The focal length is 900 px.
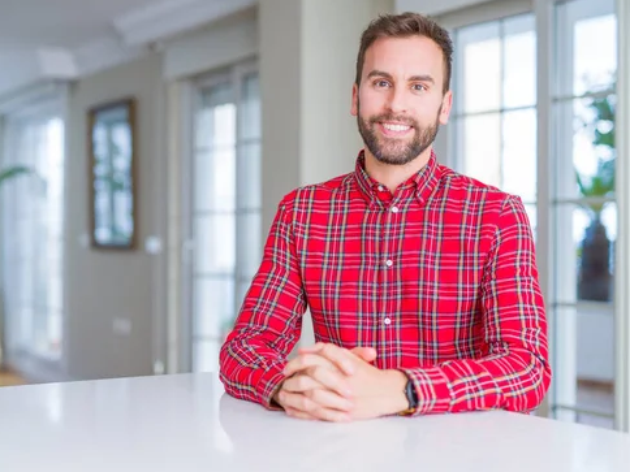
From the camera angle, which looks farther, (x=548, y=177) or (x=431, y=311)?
(x=548, y=177)

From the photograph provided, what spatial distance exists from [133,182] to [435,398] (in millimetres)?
5378

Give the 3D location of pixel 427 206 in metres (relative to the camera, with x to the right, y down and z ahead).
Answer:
(0.23, -0.06, 1.85)

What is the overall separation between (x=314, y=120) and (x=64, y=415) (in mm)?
3181

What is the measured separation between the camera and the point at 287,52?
4.50 metres

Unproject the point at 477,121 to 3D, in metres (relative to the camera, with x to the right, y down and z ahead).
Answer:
(0.71, -0.50, 3.95)

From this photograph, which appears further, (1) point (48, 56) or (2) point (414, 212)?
(1) point (48, 56)

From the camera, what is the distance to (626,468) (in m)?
1.10

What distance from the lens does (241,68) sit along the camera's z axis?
5431 mm

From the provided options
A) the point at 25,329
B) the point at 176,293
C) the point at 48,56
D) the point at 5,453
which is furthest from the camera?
the point at 25,329

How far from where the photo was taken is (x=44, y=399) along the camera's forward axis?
1.53 m

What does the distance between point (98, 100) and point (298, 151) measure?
316cm

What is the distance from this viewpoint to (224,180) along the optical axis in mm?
5751

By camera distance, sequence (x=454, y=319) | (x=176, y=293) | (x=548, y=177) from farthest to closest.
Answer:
(x=176, y=293) > (x=548, y=177) > (x=454, y=319)

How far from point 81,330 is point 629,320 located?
16.8ft

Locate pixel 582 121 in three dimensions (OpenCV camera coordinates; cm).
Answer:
(133, -57, 448)

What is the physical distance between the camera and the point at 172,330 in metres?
6.11

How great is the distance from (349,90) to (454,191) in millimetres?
2801

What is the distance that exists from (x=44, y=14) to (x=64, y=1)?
1.53 ft

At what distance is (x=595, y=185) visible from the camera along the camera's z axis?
724 cm

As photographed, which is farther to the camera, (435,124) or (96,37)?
(96,37)

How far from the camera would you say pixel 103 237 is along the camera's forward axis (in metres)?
6.92

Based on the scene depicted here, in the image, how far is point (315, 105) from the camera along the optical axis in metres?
4.45
